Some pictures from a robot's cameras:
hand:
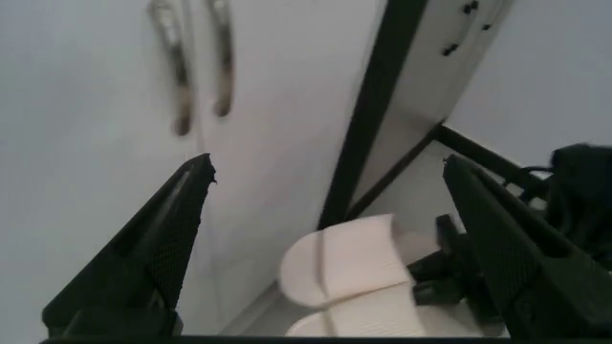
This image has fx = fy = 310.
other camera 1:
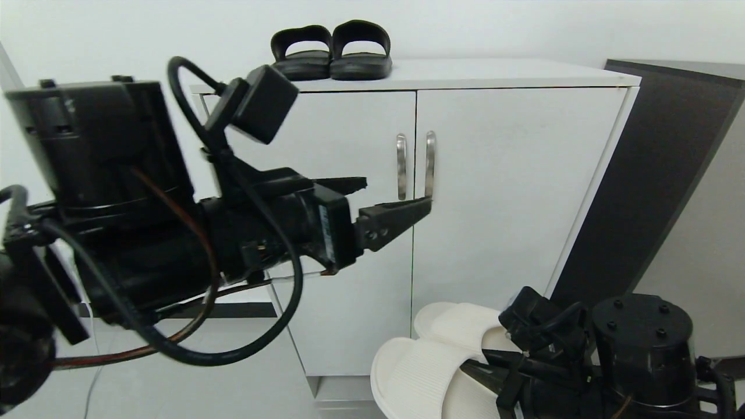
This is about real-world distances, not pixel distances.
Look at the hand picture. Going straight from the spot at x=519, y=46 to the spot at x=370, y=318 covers 1058 mm.
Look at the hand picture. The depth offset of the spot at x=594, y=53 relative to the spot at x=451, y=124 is -358 mm.
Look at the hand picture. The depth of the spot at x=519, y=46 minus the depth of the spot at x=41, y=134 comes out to 804 mm.
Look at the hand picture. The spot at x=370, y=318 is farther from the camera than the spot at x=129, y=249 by 203 mm.
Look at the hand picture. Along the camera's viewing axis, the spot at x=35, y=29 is 135 mm out.
